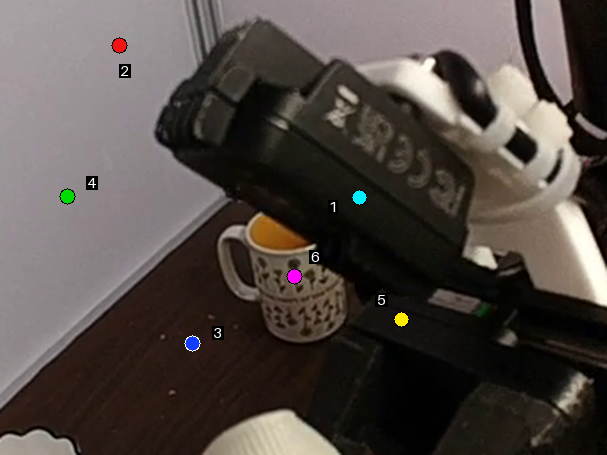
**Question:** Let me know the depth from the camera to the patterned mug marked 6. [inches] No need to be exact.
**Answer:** 22 inches

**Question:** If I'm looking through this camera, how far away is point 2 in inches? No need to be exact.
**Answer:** 27 inches

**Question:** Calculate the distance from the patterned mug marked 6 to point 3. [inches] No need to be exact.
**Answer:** 6 inches

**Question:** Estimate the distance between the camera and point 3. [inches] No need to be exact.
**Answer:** 25 inches

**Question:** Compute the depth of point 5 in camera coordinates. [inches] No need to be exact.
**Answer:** 6 inches

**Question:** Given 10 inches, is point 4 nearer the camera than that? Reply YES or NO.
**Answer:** NO

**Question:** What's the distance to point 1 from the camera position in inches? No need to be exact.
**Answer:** 4 inches

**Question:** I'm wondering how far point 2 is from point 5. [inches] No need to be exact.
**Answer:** 25 inches

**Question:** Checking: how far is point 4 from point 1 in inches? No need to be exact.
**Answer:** 25 inches

